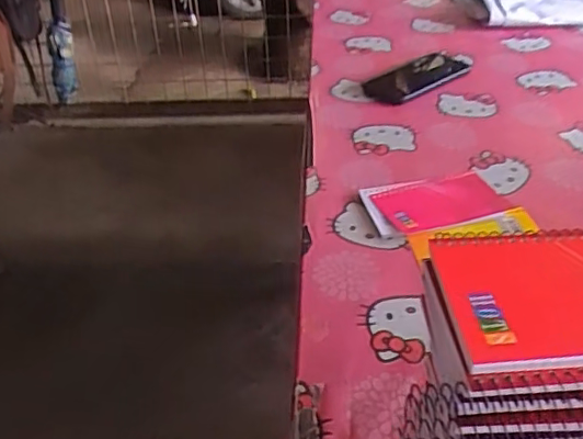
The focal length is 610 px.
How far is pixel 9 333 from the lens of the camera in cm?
178.8

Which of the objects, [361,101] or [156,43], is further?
[156,43]

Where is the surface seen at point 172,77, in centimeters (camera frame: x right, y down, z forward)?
(-34.5, -41.2, 177.2)

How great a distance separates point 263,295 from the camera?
1843mm

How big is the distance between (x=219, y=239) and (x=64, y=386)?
60.9 cm

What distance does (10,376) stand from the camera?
5.748 ft

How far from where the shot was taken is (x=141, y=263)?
1.824 meters

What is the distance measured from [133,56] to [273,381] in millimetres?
1007

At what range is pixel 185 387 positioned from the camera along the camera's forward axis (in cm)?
168.4

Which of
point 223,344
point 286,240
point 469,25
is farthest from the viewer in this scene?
point 286,240

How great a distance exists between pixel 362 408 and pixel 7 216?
1.623 meters

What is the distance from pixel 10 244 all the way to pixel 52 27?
2.187 ft

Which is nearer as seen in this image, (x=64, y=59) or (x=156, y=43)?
(x=64, y=59)

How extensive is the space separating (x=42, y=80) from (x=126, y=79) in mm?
331

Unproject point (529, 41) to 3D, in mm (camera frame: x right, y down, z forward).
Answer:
(395, -295, 1011)

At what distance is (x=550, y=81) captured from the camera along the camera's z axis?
879mm

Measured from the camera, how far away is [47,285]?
5.949 feet

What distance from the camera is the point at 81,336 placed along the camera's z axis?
179.1 cm

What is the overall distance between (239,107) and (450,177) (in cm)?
103.8

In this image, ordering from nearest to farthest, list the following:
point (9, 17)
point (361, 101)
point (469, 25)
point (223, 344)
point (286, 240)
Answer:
point (361, 101)
point (469, 25)
point (9, 17)
point (223, 344)
point (286, 240)

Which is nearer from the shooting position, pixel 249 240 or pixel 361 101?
pixel 361 101

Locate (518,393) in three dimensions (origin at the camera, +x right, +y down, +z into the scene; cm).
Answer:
(9.5, 7.3, 25.5)

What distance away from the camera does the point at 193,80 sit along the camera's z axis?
1.740m
